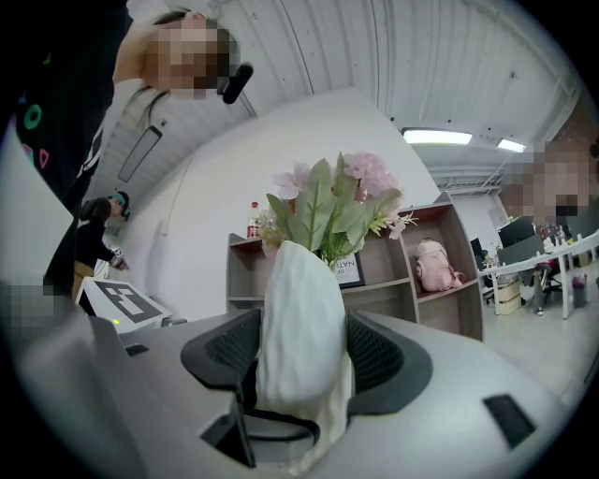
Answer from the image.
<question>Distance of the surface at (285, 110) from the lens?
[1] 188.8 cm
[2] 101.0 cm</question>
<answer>2</answer>
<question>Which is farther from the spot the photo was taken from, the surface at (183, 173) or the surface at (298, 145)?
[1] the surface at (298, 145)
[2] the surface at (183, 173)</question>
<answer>2</answer>
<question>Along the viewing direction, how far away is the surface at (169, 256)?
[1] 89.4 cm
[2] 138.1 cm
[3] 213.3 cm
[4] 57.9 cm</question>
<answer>1</answer>
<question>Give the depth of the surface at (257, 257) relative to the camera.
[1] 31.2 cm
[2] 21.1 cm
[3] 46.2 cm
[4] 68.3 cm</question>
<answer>4</answer>
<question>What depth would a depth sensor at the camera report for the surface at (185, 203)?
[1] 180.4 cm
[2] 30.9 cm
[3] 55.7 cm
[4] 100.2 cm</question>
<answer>4</answer>
